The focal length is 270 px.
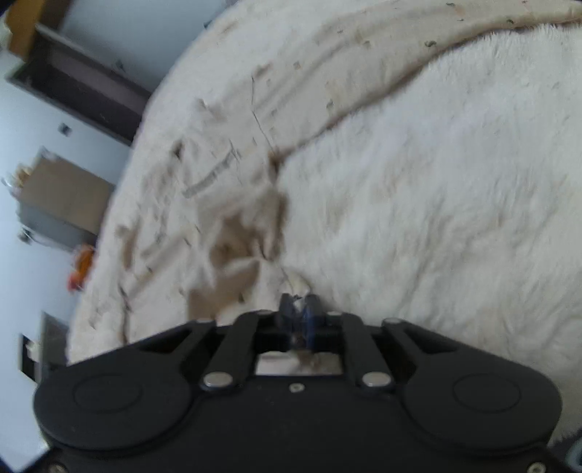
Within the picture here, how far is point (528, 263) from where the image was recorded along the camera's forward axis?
4.05 inches

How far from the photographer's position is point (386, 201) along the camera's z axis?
178 millimetres

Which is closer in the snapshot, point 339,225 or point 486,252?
point 486,252

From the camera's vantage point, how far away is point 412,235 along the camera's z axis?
0.156 m

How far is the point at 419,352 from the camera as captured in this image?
0.065 meters

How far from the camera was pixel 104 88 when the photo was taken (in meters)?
2.145

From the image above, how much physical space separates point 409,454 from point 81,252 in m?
1.931

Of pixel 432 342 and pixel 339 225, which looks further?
pixel 339 225

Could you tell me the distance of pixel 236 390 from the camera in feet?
0.174

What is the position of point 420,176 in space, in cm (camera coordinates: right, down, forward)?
(8.2, -4.3, 16.6)

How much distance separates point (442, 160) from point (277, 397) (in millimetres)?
171

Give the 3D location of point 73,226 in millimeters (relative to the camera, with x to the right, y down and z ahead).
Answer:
(-1452, -90, 1283)

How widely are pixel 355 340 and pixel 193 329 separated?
5.4cm

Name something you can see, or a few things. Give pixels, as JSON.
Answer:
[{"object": "shirt", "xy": [218, 182]}, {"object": "cardboard box", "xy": [62, 197]}, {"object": "dark shelf", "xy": [84, 87]}]

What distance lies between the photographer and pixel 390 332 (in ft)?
0.267

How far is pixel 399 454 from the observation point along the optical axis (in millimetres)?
34
